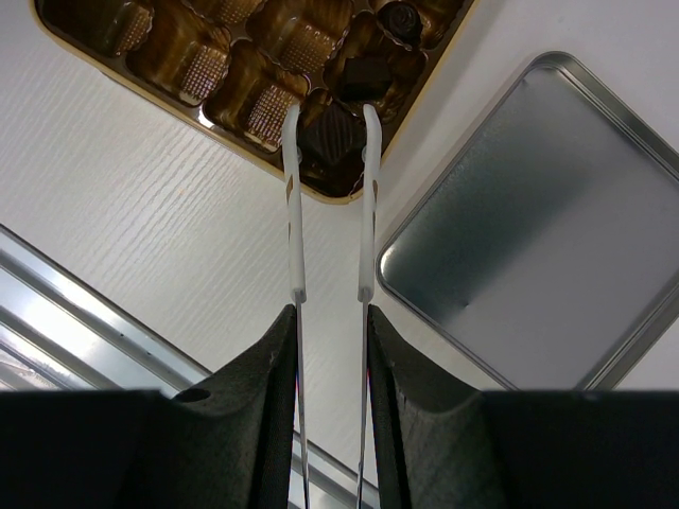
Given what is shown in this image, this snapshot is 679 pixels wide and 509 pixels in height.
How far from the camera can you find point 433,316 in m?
0.28

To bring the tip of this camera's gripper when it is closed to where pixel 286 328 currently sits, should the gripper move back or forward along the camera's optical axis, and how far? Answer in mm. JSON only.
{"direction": "back", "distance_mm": 30}

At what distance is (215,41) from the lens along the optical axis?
223 millimetres

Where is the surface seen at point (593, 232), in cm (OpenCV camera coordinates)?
(17.2, -1.5, 27.7)

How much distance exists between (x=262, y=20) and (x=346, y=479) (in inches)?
11.49

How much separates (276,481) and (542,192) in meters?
0.26

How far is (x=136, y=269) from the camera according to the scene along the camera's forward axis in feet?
0.85

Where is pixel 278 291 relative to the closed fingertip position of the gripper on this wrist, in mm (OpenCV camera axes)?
(-36, 2, 118)

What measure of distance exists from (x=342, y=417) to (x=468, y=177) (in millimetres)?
179

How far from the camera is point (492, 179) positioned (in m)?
0.27

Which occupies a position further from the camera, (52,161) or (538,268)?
(538,268)

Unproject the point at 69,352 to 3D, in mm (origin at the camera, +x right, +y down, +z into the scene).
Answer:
(-171, 62, 261)

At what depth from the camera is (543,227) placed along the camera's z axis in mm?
274

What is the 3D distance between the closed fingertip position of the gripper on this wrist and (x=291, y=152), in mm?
69

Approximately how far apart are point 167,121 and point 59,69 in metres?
0.07

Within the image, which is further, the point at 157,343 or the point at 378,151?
the point at 157,343

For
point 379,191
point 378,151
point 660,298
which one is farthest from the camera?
point 660,298

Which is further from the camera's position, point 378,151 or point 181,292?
point 181,292

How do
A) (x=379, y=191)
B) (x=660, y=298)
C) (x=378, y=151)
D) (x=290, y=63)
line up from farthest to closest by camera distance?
1. (x=660, y=298)
2. (x=379, y=191)
3. (x=290, y=63)
4. (x=378, y=151)

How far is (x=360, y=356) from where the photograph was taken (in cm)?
27.5

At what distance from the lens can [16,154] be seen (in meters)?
0.25

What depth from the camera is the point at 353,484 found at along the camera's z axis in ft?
0.93

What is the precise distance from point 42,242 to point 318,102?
0.19 meters

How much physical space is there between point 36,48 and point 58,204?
9.1 centimetres

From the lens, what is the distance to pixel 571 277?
0.28 m

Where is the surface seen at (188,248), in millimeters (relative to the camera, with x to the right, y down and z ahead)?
(-94, -4, 260)

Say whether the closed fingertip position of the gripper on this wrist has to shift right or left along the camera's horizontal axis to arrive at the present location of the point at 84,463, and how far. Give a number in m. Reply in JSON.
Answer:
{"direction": "left", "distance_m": 0.017}
